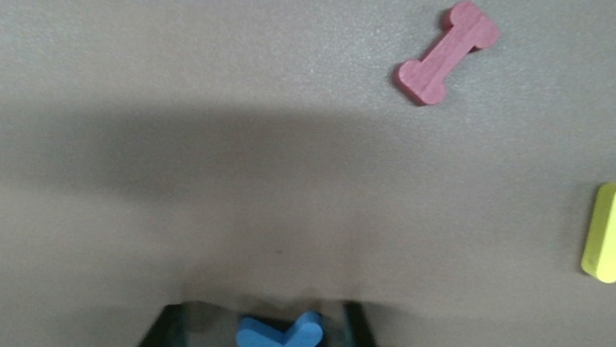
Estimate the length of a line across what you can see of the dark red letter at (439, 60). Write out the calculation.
True size ≈ 3.4 cm
Edges: (407, 96), (483, 13)
Size in pixels = √((483 − 407)² + (96 − 13)²) = 113 px
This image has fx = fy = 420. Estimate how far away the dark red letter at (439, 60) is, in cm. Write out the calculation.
Distance from the camera = focal length × true size ÷ size in pixels = 420 × 3.4 ÷ 113 = 12.6 cm
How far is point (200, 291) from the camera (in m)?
0.15
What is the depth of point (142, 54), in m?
0.14
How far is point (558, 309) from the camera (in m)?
0.15
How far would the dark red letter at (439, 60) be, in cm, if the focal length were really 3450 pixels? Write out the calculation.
Distance from the camera = focal length × true size ÷ size in pixels = 3450 × 3.4 ÷ 113 = 103.8 cm
